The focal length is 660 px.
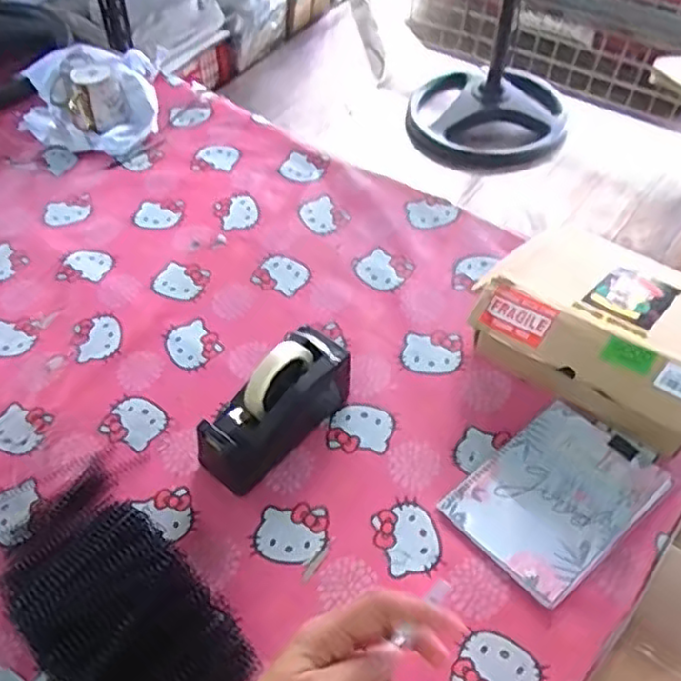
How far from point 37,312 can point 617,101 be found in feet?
6.087

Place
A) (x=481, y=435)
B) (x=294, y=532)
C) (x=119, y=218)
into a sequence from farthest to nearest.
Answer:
(x=119, y=218) > (x=481, y=435) > (x=294, y=532)

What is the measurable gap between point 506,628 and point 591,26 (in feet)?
6.205

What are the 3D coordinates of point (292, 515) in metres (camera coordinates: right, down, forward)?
(-0.057, 0.209, 0.763)

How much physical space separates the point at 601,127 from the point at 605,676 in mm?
1724

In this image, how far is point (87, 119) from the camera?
1.297 meters

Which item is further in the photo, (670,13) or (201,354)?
(670,13)

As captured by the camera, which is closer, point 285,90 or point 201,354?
point 201,354

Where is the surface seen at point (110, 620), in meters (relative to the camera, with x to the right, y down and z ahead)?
(-0.220, 0.267, 0.586)

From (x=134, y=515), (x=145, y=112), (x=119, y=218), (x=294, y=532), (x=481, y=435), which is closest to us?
(x=134, y=515)

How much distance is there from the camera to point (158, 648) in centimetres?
60.8

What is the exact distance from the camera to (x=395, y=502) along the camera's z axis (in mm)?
780

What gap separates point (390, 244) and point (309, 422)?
412 millimetres

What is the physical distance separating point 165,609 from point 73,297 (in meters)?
0.581

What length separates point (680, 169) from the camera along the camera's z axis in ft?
6.238

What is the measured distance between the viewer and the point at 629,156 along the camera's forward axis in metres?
1.950

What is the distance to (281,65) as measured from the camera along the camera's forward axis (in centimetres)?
214.5

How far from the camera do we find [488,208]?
6.112ft

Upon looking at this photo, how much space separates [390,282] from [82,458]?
52.2 centimetres

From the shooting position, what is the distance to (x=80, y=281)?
104.7cm

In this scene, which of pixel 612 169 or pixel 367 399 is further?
pixel 612 169

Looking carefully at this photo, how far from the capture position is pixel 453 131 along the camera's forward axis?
203.6 cm

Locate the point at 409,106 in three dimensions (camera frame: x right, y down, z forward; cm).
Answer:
(20.3, -71.5, 215.6)
